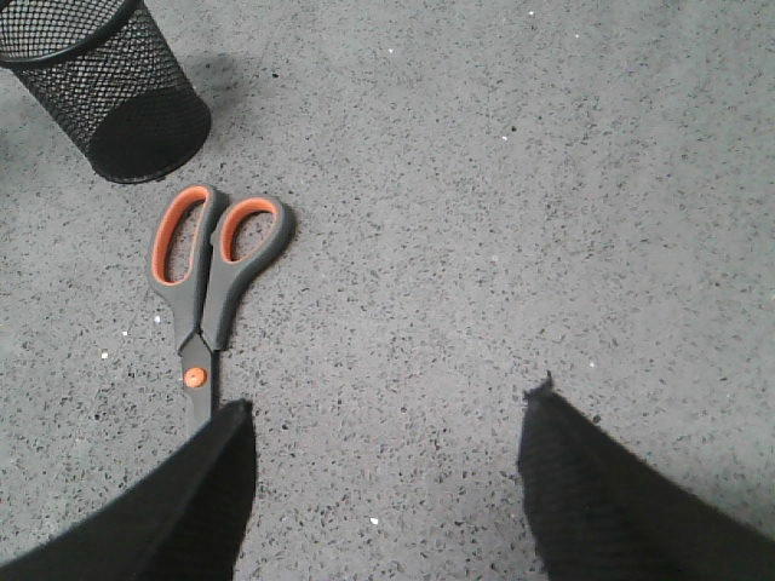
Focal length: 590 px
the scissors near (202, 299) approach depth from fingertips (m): 0.190
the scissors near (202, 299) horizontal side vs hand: left
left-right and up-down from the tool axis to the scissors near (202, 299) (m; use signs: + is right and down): [-0.097, 0.049]
